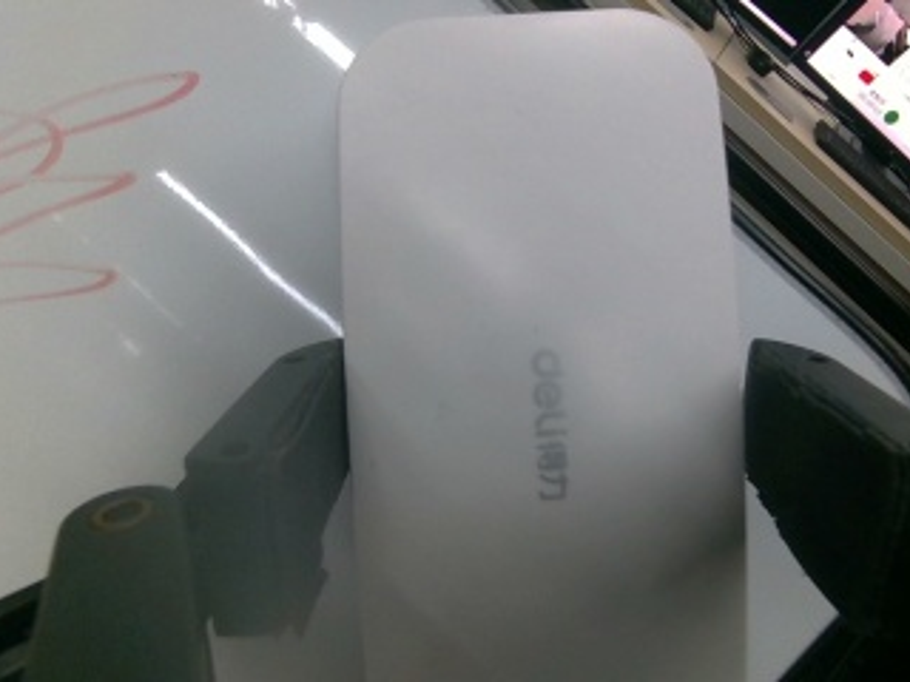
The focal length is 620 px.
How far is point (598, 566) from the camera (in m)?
0.087
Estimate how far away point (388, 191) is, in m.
0.090
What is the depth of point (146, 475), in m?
0.124
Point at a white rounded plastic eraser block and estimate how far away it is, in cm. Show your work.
Location: (541, 362)
Edge pixels: (345, 355), (737, 344)
Size in the image = sqrt((737 - 345)^2 + (355 - 344)^2) = 392 px
Real size ≈ 5.7 cm
Distance = focal length * real size / size in the image = 620 * 5.7 / 392 = 9.0 cm
